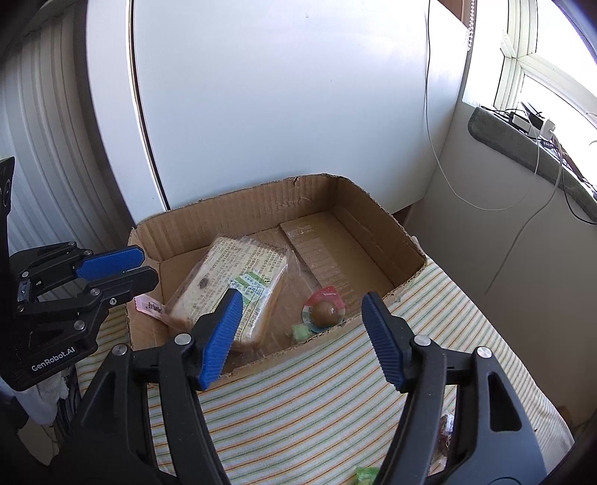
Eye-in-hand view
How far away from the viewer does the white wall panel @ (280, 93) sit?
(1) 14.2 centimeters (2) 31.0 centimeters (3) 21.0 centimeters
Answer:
(3)
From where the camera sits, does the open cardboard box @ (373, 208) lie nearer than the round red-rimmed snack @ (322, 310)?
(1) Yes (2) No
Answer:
(2)
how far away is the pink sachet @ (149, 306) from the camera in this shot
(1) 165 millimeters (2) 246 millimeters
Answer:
(1)
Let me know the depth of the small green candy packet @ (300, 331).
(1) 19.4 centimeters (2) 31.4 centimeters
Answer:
(1)
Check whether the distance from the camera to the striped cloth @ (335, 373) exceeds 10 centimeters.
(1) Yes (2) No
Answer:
(1)
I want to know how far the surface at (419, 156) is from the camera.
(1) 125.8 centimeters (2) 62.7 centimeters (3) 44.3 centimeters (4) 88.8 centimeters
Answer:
(3)
